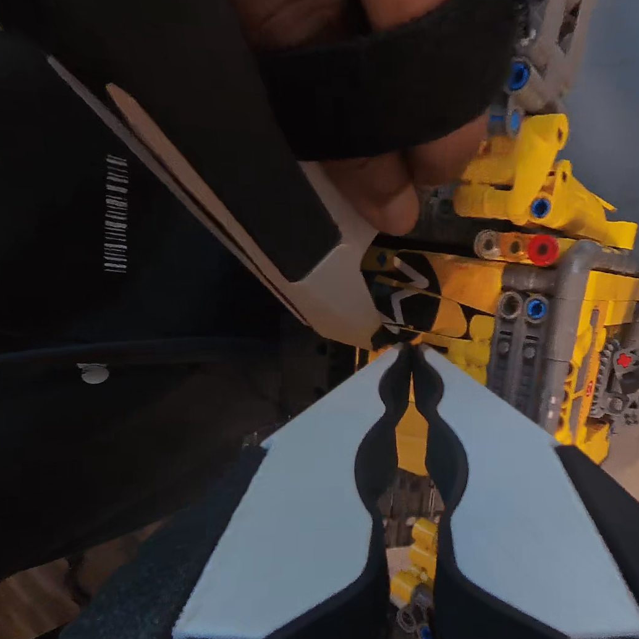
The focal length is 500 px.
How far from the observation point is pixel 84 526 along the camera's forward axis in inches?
11.05

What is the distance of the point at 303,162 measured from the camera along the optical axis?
0.106m

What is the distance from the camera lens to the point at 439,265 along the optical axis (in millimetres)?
150

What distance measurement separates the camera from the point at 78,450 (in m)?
0.259

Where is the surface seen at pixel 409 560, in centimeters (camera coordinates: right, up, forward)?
(3.0, -8.1, 15.2)

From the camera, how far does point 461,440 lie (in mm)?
91

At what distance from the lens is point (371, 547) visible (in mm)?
70

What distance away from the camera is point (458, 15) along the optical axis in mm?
77

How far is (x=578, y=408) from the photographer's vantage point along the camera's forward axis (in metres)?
0.136

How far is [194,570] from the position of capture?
72mm
